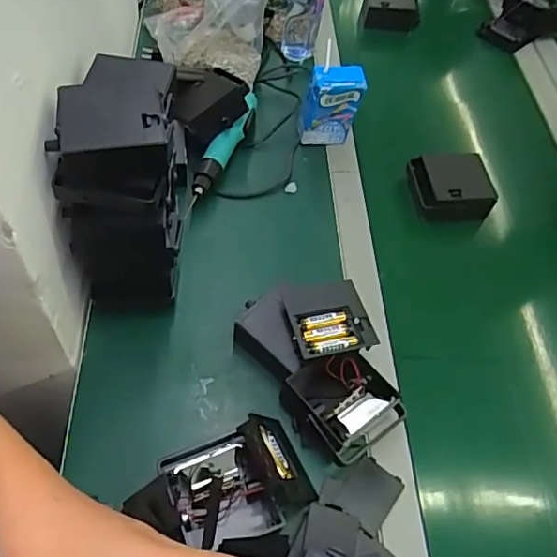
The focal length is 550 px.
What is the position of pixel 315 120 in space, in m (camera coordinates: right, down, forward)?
(0.048, -0.219, 0.760)

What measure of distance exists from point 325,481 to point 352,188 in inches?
15.43

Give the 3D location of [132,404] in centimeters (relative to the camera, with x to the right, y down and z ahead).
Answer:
(-15.4, 13.1, 56.4)

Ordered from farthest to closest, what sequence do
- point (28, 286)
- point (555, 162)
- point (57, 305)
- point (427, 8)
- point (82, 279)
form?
point (427, 8) → point (555, 162) → point (82, 279) → point (57, 305) → point (28, 286)

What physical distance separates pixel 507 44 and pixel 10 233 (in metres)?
0.950

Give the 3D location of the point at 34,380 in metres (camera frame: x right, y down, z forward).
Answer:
(-0.275, 0.114, 0.592)

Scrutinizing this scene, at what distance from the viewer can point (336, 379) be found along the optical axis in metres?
0.591

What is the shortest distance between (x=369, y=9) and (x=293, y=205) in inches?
18.67

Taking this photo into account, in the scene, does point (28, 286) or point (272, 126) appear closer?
point (28, 286)

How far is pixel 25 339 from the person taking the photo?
52.2 cm

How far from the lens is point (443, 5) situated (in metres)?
1.284

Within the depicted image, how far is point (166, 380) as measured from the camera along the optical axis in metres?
0.579

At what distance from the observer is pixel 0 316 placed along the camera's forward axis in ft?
1.609

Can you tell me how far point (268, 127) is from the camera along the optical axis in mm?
814

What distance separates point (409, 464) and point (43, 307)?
1.239 feet

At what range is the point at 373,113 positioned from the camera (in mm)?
1030

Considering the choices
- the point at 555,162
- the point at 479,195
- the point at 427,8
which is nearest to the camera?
the point at 479,195

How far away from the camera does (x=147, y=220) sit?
48.1 centimetres

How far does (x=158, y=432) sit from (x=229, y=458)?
8.9 cm

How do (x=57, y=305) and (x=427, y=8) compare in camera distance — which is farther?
(x=427, y=8)

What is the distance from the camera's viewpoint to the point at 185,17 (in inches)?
35.66

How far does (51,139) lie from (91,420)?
28.3cm
